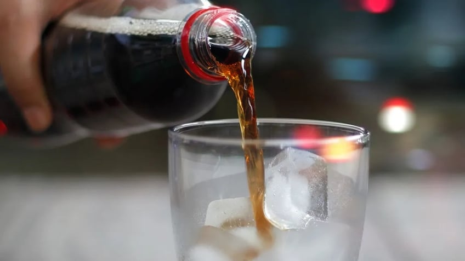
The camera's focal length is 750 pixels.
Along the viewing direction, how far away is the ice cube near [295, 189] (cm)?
about 28.1 centimetres
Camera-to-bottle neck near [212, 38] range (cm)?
about 33.1 centimetres
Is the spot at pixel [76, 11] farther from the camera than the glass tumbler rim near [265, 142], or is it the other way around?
the spot at pixel [76, 11]
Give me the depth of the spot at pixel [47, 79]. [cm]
about 40.1 centimetres
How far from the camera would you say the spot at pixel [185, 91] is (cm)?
about 35.8 centimetres
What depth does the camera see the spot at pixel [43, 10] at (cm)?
about 39.7 centimetres
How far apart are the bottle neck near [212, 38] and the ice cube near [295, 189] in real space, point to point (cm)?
about 8.7 centimetres
